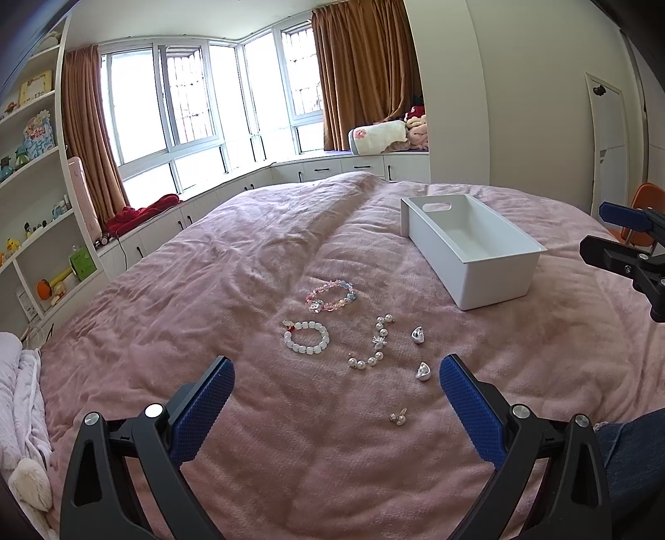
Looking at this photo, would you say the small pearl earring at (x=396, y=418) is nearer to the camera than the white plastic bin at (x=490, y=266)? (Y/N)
Y

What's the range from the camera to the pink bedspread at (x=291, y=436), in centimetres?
24.7 centimetres

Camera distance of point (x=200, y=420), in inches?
2.8 inches

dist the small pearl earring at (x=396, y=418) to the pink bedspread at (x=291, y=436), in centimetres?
12.2 centimetres

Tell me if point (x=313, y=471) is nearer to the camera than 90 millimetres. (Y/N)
N

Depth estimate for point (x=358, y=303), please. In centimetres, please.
41.6 centimetres

